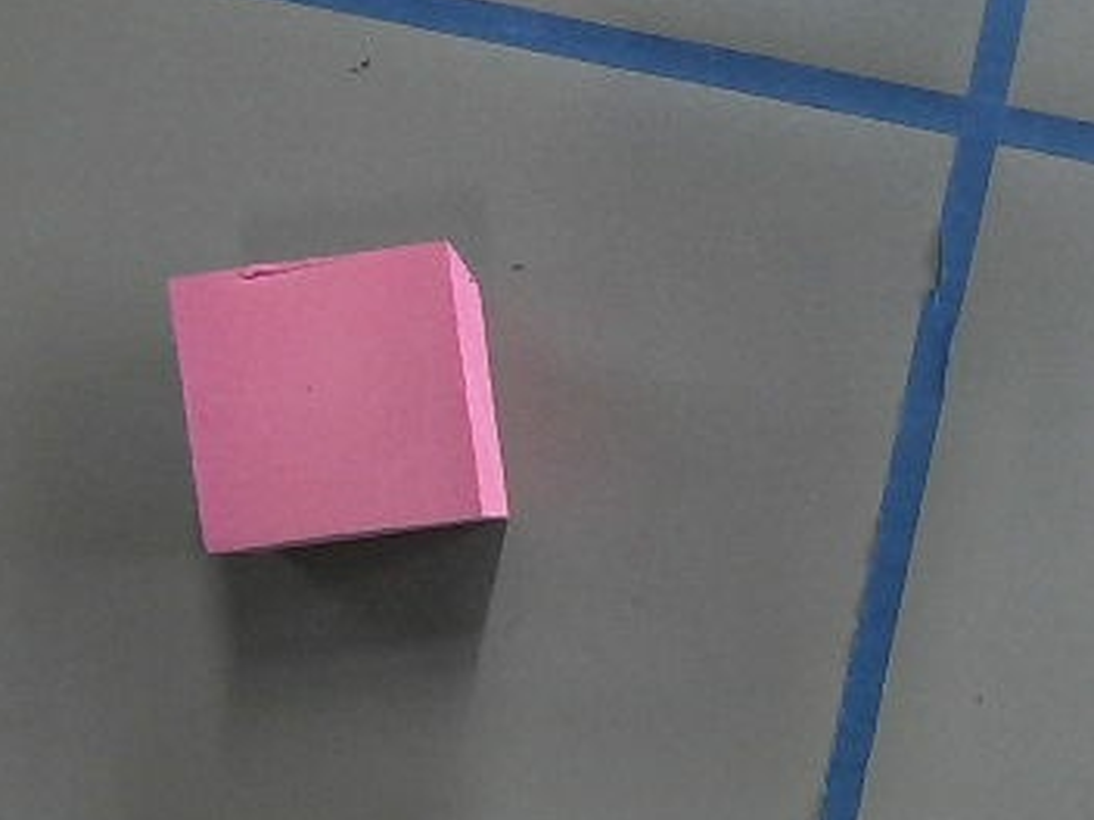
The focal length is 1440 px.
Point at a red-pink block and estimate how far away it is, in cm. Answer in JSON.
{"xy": [337, 380], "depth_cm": 31.0}
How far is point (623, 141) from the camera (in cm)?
36.9
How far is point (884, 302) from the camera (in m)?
0.37
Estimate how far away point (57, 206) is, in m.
0.37
